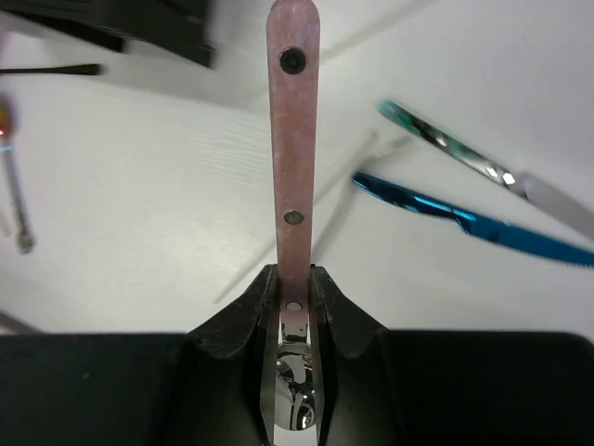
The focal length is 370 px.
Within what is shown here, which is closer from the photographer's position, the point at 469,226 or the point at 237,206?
the point at 469,226

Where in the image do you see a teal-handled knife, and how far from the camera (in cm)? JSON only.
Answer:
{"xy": [463, 158], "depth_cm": 28.0}

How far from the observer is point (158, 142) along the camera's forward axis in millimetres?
350

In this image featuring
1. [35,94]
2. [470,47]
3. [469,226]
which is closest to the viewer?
[470,47]

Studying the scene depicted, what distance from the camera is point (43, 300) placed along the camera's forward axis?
0.44m

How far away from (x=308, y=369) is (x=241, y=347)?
130mm

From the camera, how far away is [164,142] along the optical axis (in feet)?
1.14

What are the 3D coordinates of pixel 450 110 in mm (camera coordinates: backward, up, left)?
(-275, 84, -119)

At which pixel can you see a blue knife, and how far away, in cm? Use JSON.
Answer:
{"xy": [483, 224], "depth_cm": 28.6}

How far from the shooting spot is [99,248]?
399 millimetres

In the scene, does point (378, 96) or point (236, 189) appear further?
point (236, 189)

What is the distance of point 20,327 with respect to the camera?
0.46 metres

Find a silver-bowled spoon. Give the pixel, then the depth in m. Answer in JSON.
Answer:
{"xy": [294, 148], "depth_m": 0.097}

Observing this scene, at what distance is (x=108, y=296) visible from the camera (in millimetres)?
411

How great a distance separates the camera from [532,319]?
0.959ft

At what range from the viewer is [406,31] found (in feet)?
0.89

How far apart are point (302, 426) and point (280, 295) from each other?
107 mm

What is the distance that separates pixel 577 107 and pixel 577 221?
8.2cm

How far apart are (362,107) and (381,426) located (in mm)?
284

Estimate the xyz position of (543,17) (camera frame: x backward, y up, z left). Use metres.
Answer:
(-0.247, 0.140, -0.171)
